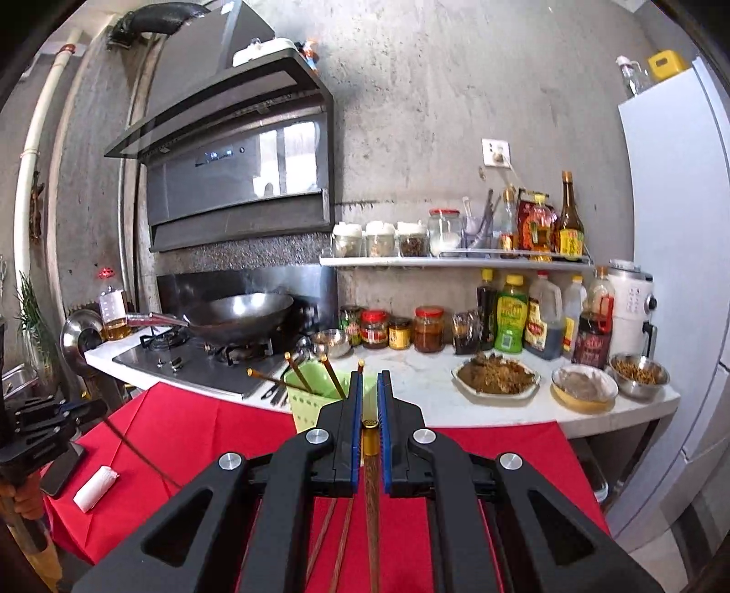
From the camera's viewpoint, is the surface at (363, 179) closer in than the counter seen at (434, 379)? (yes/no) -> no
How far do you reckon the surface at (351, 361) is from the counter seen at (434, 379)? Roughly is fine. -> around 10 inches
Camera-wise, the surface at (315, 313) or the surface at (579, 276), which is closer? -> the surface at (579, 276)
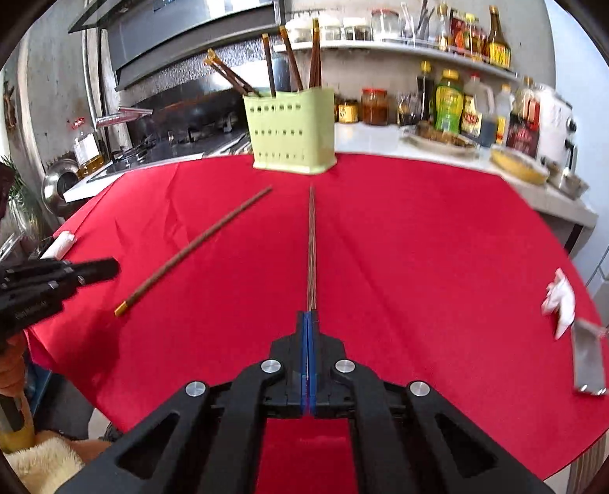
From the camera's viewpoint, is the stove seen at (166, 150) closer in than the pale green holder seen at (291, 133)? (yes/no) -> no
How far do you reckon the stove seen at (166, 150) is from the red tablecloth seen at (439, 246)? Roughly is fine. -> around 33 inches
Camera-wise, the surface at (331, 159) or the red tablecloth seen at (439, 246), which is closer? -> the red tablecloth seen at (439, 246)
